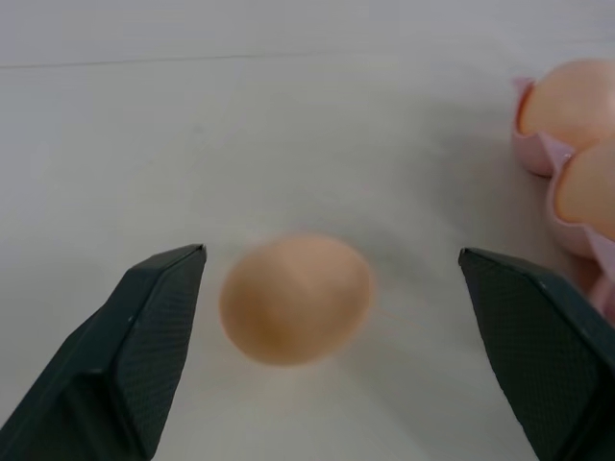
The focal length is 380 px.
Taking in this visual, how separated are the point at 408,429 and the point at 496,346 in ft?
0.12

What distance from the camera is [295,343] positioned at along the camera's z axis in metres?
0.11

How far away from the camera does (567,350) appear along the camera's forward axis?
0.06 meters

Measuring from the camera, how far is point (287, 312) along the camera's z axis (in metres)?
0.11

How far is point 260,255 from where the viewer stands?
12.3 centimetres

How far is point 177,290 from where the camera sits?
0.08 m

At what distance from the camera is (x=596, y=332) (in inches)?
2.38

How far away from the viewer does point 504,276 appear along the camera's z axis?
80 millimetres

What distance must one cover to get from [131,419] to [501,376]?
0.237 ft

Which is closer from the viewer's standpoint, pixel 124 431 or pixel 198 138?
pixel 124 431

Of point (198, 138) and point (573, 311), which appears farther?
point (198, 138)

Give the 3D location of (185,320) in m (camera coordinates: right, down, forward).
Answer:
(-0.027, 0.020, 0.083)

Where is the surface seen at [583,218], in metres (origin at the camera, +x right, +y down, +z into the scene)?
(0.104, -0.005, 0.140)

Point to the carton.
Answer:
[538, 159]

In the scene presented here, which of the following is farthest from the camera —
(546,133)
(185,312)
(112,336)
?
(546,133)

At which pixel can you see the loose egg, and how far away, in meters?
(295, 297), 0.112 meters

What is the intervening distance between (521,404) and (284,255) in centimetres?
7.3

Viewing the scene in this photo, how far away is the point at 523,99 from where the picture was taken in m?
0.18

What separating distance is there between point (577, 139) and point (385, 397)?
0.447 ft
